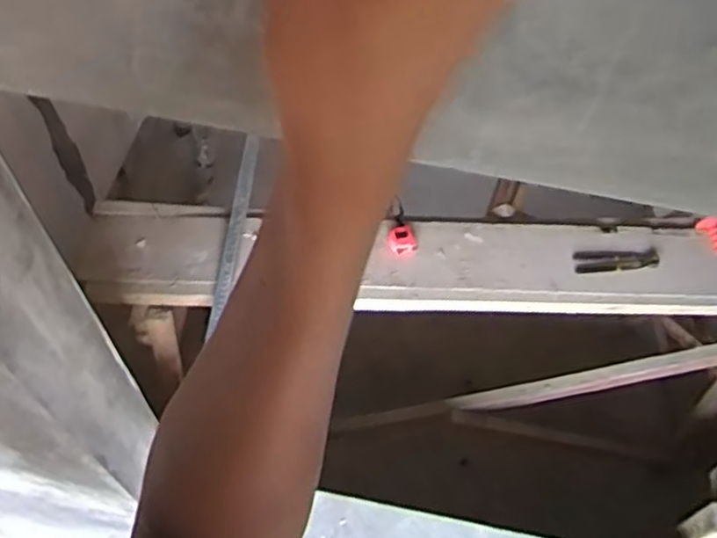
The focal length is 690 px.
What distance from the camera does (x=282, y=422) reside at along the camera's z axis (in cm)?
28.0

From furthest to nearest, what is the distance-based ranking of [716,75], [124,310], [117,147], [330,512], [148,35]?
[117,147], [124,310], [330,512], [148,35], [716,75]

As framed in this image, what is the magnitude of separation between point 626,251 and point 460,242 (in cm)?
44.2

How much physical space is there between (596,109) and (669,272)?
1694mm

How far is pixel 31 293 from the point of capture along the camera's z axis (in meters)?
0.774

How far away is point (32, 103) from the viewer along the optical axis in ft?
7.429

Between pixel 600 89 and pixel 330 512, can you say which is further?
pixel 330 512

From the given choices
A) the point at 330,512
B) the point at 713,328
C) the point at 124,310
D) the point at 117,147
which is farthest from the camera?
the point at 117,147

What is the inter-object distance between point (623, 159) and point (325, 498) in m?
1.306

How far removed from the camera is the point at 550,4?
0.903 feet

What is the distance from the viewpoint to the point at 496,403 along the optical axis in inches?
77.24

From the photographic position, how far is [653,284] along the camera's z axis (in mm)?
1799

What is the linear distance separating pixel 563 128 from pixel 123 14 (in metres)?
0.211

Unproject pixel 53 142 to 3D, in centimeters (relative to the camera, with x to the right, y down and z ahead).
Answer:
(-106.6, -44.0, 240.8)

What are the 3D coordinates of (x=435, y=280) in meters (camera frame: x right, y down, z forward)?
(0.194, 0.030, 1.738)

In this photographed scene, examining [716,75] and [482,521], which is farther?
[482,521]

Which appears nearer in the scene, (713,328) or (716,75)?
(716,75)

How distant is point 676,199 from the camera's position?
35.1cm

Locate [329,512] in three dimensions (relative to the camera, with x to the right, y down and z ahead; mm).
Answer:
(-61, 518, 1471)

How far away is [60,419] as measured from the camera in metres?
0.927

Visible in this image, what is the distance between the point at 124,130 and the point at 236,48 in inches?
92.20

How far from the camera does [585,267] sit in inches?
70.91

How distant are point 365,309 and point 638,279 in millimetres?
712
